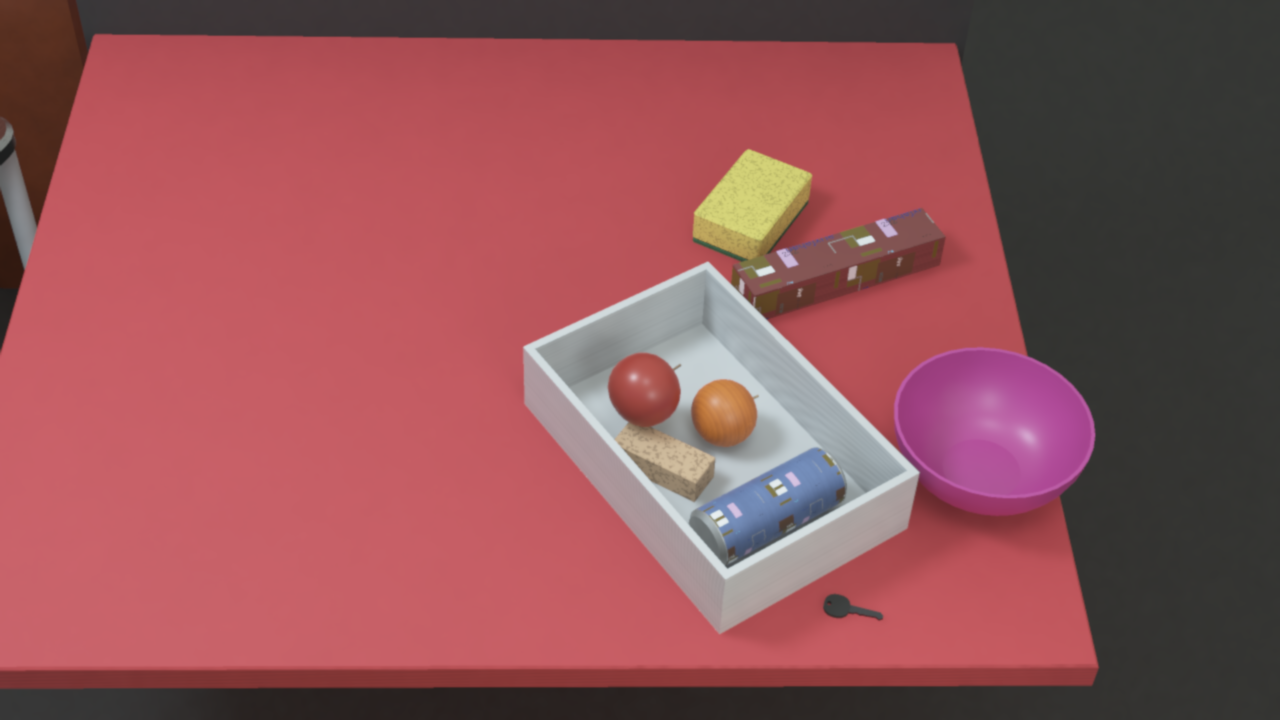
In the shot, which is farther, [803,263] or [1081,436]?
[803,263]

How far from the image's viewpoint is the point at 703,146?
1.931 metres

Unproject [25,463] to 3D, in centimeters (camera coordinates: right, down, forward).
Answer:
(-53.5, 9.0, 161.2)

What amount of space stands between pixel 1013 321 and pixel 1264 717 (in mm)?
761

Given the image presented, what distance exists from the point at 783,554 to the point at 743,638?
0.263 ft

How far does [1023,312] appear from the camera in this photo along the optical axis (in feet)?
8.800

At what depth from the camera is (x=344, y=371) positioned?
1698mm

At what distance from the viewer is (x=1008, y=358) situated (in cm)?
164.6

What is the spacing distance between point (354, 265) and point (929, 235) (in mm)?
557

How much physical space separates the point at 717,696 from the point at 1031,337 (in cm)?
76.9

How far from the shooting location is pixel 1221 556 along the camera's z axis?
2388 millimetres

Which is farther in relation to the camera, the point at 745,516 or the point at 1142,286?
the point at 1142,286

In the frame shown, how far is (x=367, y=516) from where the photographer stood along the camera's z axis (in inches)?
62.36

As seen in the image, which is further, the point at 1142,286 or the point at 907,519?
the point at 1142,286

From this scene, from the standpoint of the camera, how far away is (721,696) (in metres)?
2.220

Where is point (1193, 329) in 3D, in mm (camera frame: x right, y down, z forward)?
(798, -44, 2669)

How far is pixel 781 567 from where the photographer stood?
1501 millimetres
